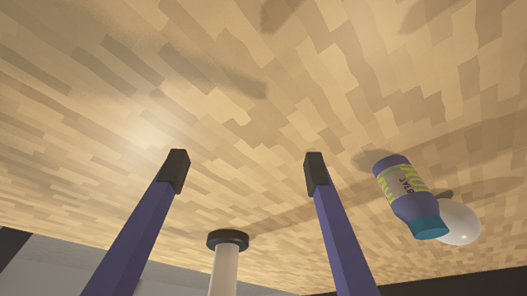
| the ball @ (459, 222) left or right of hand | Right. |
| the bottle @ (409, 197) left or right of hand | Right. |
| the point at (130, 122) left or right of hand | Left. |
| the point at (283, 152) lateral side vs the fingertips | Right. |
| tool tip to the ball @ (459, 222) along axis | 2 centimetres. |
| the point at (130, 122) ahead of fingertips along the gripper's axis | 7 centimetres. |
